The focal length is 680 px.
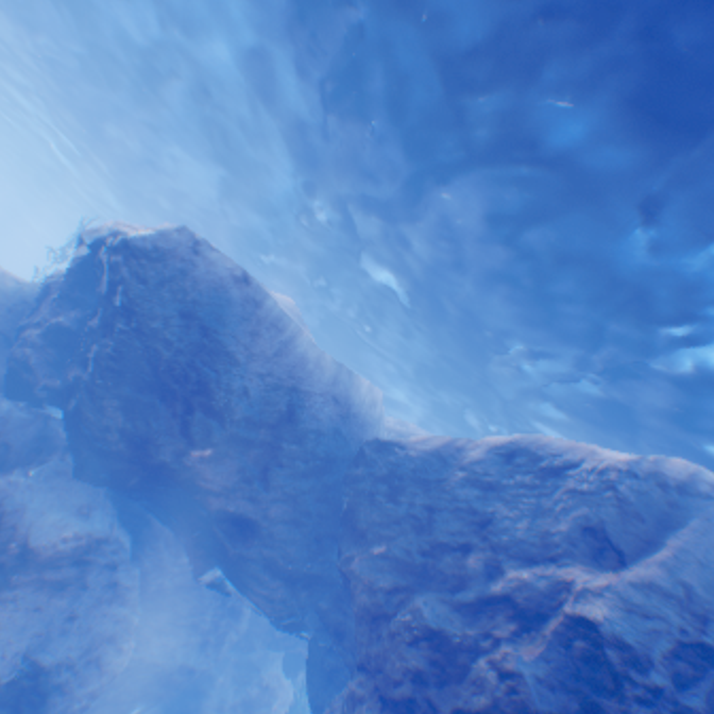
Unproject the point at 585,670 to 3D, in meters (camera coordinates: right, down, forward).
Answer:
(2.35, 3.23, 7.19)

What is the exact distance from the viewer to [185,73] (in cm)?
1621

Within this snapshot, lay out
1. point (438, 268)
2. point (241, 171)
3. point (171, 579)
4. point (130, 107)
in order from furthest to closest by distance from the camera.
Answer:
1. point (130, 107)
2. point (241, 171)
3. point (438, 268)
4. point (171, 579)

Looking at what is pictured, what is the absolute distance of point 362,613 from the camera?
30.0ft

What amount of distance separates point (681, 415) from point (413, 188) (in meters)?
6.78

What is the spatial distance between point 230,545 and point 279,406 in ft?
7.87

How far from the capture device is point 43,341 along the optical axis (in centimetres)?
1101

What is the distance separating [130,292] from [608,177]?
7.02 m

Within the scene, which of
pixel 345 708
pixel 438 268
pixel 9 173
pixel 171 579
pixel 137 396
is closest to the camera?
pixel 345 708

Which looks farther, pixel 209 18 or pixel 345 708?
pixel 209 18

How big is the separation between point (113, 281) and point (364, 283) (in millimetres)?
9694

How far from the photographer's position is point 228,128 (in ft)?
55.9

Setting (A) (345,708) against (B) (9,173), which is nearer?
(A) (345,708)

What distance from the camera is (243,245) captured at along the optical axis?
77.9 feet

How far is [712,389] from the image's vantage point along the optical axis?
11924 millimetres

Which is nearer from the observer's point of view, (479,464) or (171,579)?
(479,464)

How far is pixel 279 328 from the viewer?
10.2 meters

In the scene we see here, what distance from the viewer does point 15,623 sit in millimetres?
9515

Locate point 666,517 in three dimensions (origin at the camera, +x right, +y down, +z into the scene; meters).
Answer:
(3.61, 1.87, 8.12)

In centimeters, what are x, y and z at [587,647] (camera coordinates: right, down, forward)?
(236, 298, 715)

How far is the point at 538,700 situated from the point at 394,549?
2.84m

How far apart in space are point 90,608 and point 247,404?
13.3 ft

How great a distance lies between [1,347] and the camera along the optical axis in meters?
11.6
